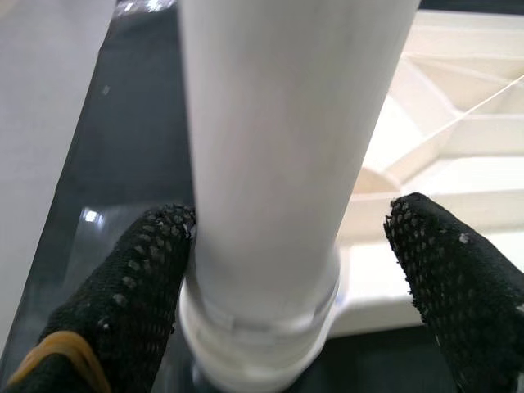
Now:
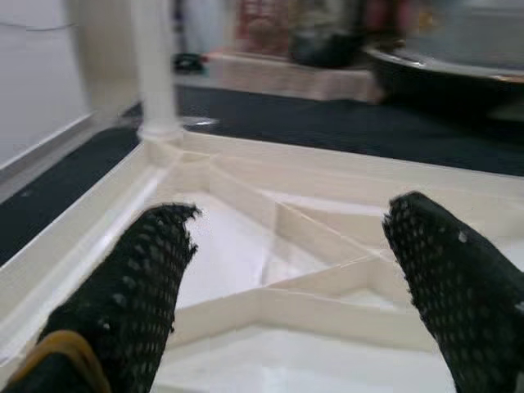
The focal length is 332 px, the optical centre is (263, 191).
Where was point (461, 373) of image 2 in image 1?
on the gripper
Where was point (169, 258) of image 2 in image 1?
on the gripper
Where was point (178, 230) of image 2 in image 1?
on the gripper
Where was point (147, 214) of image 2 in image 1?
on the gripper
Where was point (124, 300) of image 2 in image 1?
on the gripper
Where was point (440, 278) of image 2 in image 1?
on the gripper
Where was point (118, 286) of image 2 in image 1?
on the gripper
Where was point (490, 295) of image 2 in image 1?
on the gripper
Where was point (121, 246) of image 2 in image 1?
on the gripper
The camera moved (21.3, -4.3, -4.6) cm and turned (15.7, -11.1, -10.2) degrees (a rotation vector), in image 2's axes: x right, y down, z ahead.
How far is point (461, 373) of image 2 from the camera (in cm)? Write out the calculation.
Same point in image 1: it moves with the camera, so can't triangulate
Depth ≈ 6.9 cm
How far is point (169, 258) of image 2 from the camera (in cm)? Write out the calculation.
Same point in image 1: it moves with the camera, so can't triangulate
Depth ≈ 8.0 cm
